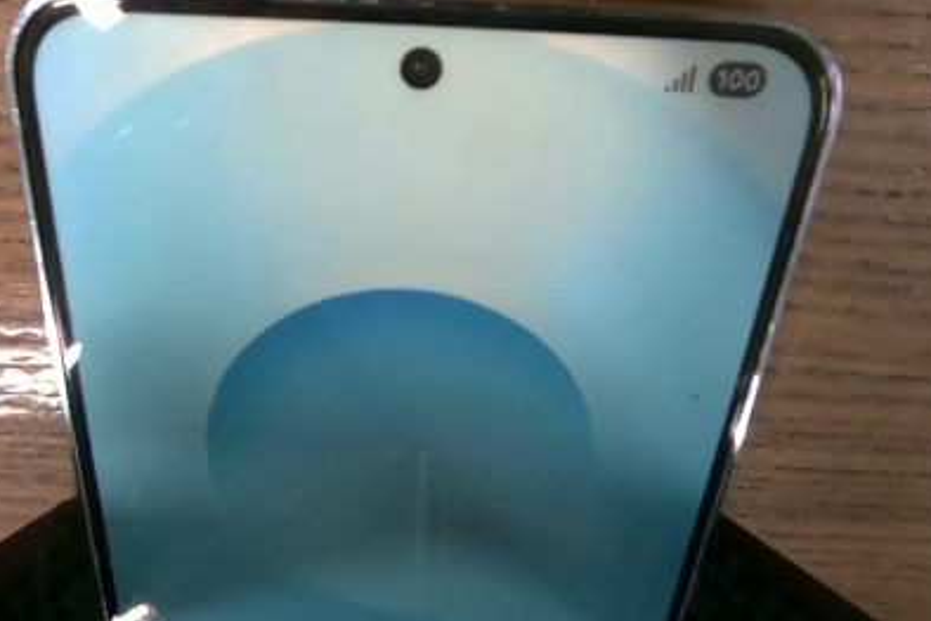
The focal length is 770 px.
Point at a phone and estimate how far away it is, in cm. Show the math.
Location: (421, 216)
Opposite edges: (53, 340), (769, 340)
Span in the image = 769 - 53 = 716 px
Physical span ~ 7.1 cm
Distance from the camera = focal length * physical span / span in the image = 770 * 7.1 / 716 = 7.6 cm
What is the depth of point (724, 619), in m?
0.08
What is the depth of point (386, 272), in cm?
7.3
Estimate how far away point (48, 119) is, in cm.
6.7
